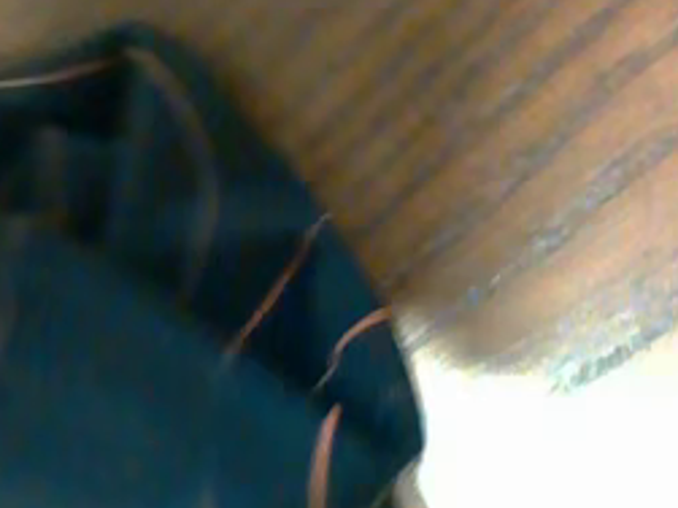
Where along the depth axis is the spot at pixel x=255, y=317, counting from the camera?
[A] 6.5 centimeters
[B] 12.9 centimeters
[B]
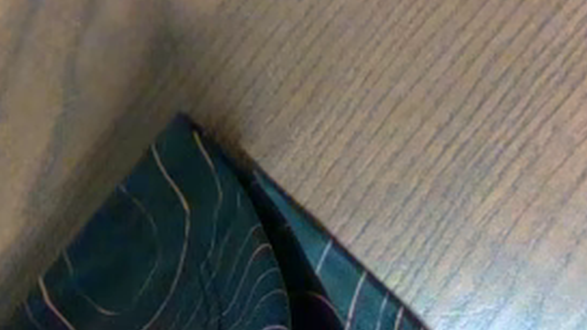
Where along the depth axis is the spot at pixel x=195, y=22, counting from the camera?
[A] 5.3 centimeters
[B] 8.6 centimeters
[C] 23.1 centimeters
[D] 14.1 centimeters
[C]
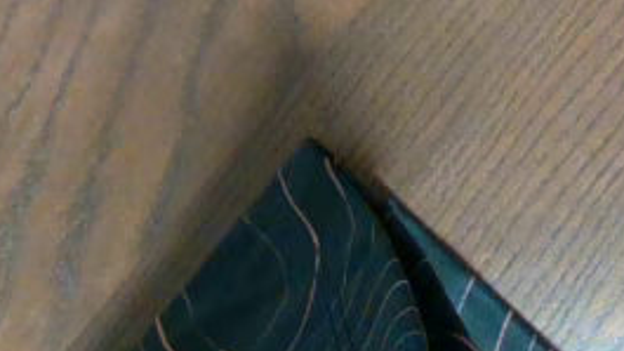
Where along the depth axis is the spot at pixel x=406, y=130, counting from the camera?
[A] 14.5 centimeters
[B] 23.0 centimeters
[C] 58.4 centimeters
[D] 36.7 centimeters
[B]
